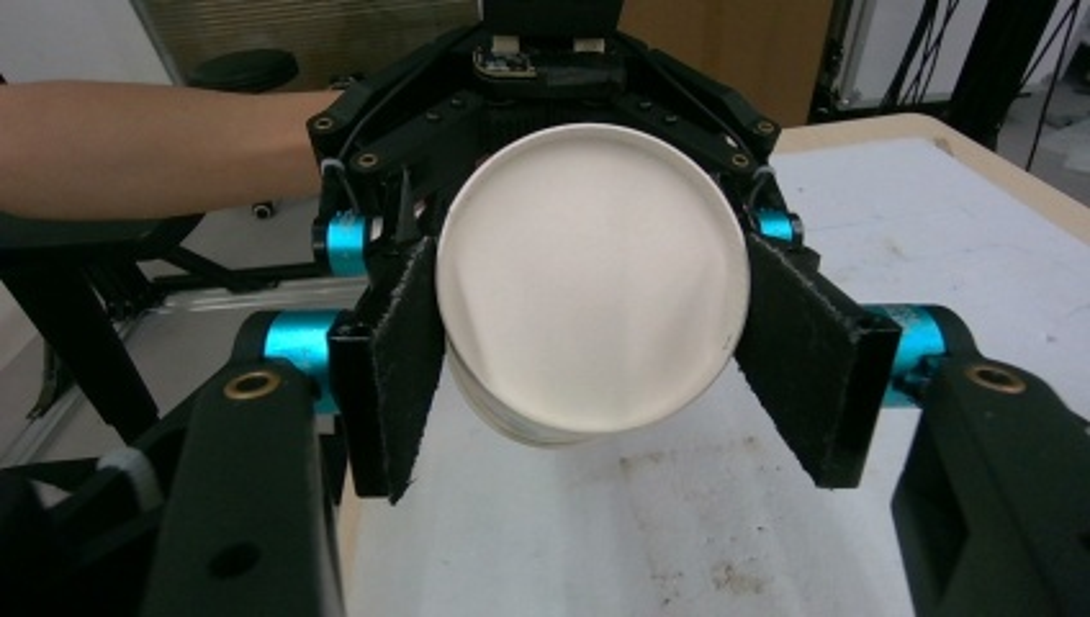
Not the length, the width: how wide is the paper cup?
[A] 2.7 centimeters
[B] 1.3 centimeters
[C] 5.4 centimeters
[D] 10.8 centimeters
C
